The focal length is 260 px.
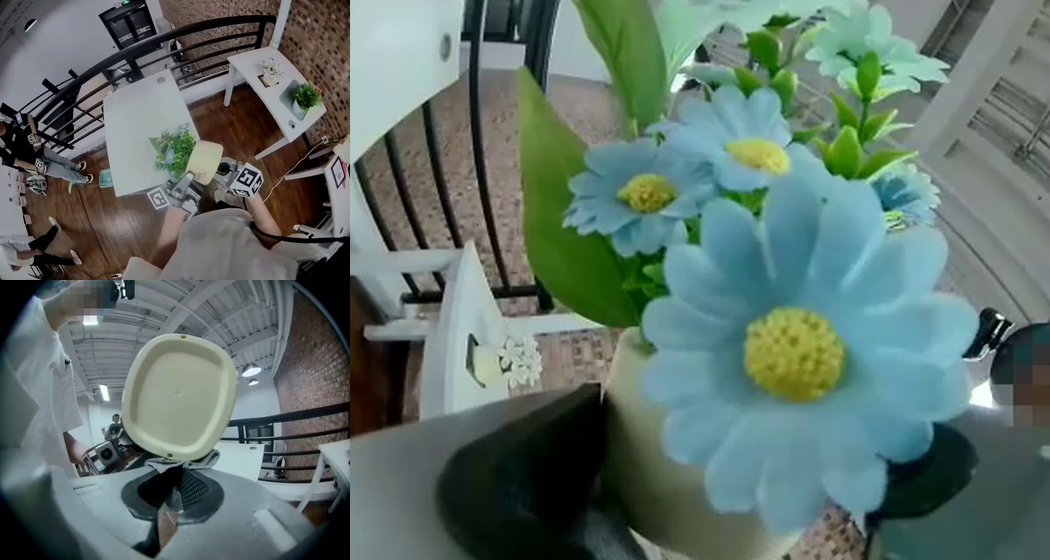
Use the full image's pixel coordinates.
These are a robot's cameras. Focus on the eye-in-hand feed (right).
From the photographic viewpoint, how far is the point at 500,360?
0.659 meters

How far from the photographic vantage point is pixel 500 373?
0.651 metres

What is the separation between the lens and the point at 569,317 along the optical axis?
140.4cm

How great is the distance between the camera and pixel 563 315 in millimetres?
1390
